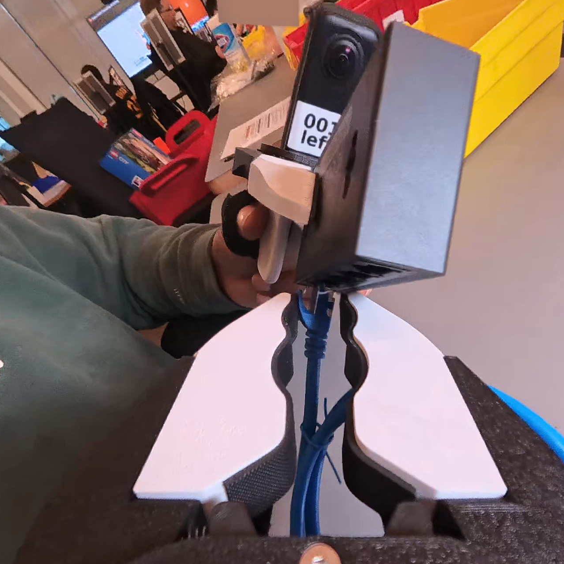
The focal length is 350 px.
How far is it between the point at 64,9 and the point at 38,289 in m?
7.071

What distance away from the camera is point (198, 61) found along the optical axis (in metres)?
2.980

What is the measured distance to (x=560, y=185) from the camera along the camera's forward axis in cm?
29.9

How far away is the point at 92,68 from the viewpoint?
14.300 ft

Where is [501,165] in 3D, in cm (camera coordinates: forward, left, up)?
(36.0, -23.2, 11.8)

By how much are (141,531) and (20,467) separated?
0.217 meters

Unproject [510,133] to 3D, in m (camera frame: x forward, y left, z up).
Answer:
(0.394, -0.262, 0.165)

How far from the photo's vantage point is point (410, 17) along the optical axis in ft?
2.334

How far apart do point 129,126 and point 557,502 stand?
4510mm

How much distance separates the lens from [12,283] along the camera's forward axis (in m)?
0.307

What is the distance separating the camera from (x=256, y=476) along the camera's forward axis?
0.211 ft

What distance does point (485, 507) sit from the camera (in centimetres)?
5.3

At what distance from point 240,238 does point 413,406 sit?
0.449 feet

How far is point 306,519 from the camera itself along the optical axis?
4.83 inches

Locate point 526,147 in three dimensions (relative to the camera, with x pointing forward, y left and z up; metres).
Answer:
(0.361, -0.259, 0.138)

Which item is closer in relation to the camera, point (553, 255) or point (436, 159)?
point (436, 159)

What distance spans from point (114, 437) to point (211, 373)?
0.97 inches

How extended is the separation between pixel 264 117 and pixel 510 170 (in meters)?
0.691

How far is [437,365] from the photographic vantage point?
0.281ft
